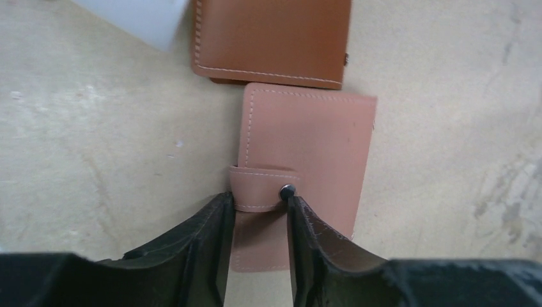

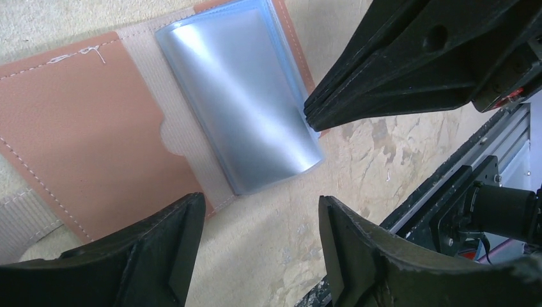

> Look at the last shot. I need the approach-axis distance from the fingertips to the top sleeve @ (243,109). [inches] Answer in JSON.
{"value_in": 1.5}
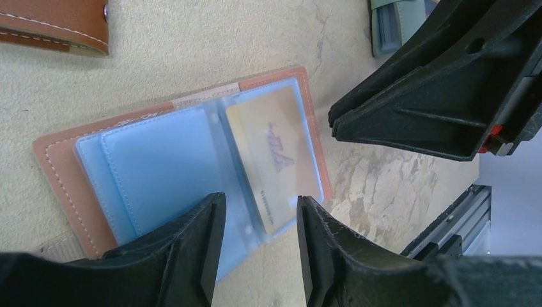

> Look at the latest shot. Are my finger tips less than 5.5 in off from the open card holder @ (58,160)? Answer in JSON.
{"value": true}
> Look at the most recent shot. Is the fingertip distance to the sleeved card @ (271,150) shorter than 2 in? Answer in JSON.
{"value": true}
